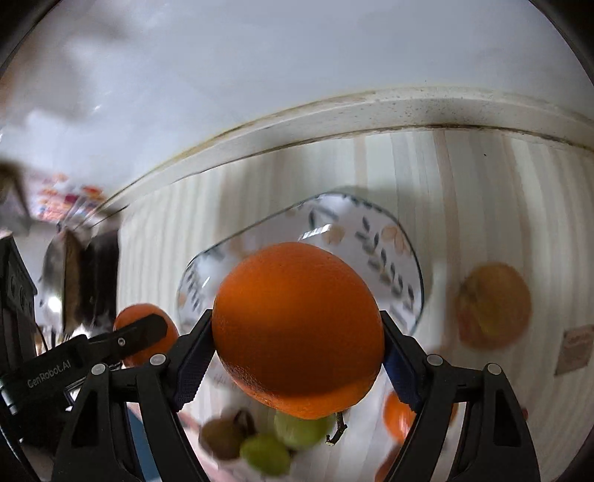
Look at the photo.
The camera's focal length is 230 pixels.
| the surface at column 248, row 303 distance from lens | 8 centimetres |
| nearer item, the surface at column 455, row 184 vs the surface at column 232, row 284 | the surface at column 232, row 284 |
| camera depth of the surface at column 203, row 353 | 9 centimetres |
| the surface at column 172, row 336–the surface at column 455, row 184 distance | 27 centimetres |
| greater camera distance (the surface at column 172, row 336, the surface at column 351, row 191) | the surface at column 351, row 191 |
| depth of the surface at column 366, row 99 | 17 centimetres |
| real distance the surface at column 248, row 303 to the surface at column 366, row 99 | 20 centimetres |
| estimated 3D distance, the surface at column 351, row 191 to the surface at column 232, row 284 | 16 centimetres |
